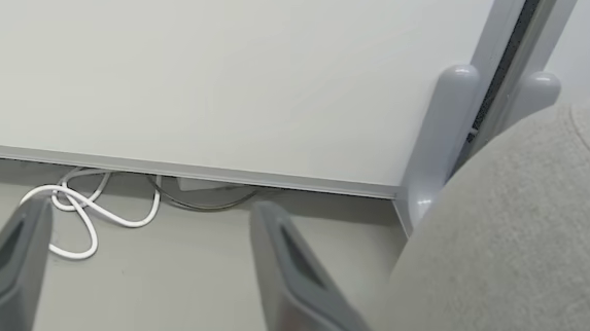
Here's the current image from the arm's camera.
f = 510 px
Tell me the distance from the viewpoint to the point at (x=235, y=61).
around 56.0cm

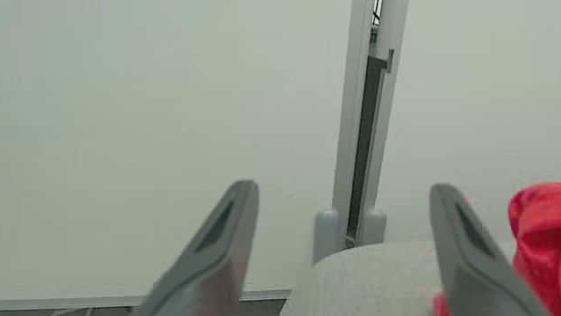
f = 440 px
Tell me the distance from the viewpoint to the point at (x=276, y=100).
around 62.9cm

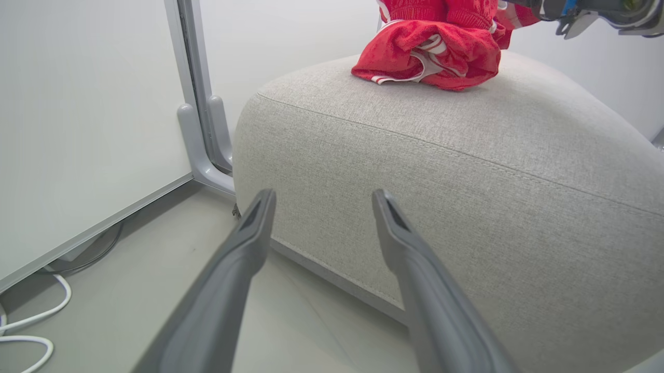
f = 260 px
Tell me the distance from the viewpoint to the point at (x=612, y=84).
around 92.2cm

